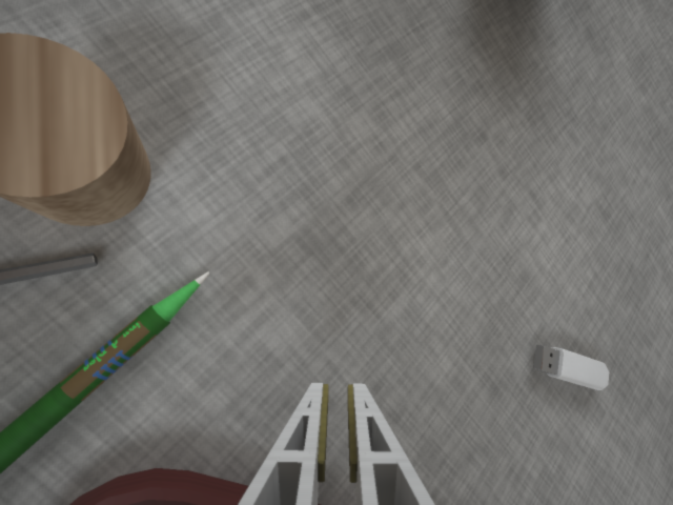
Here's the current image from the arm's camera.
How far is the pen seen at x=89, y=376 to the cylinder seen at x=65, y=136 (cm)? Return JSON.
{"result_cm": 6.5}
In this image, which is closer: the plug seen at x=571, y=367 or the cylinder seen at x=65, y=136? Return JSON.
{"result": "cylinder"}
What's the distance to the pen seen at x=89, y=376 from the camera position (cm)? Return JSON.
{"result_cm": 9.2}
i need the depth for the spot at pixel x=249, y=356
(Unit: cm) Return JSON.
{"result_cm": 11.6}
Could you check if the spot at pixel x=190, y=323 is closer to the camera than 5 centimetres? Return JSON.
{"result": false}
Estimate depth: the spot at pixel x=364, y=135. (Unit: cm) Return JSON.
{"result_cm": 14.4}
